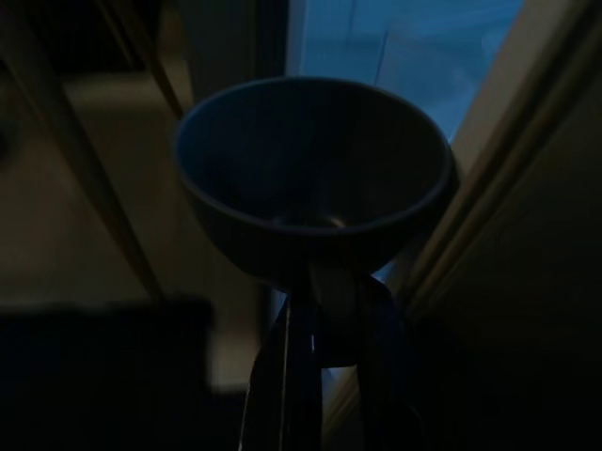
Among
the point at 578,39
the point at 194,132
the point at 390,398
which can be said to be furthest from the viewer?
the point at 194,132

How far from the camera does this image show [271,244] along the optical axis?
0.110m

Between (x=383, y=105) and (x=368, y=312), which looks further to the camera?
(x=383, y=105)

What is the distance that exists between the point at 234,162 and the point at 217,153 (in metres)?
0.010

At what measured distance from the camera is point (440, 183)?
0.116m

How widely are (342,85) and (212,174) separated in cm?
7.0

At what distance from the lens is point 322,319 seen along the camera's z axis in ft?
0.294

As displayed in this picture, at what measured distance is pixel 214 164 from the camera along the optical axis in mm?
158

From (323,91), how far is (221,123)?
1.91 inches

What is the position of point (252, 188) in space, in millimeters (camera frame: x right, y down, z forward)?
(-22, -15, 178)

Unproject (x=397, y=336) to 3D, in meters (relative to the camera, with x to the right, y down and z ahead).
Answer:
(0.020, 0.024, 0.078)

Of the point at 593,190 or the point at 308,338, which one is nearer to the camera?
the point at 308,338

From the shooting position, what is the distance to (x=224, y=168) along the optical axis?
0.164 meters

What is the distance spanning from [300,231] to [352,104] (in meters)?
0.091

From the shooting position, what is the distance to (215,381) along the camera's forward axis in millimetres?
736

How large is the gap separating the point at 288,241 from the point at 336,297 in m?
0.022

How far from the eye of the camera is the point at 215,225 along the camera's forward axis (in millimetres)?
118

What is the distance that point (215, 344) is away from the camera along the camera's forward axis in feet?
2.563

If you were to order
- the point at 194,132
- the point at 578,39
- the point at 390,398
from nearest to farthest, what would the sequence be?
the point at 390,398 < the point at 578,39 < the point at 194,132

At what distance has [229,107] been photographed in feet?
0.522

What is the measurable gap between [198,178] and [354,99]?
3.07 inches

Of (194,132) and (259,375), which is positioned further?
(194,132)

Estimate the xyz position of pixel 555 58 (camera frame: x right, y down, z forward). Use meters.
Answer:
(0.069, -0.044, 0.103)
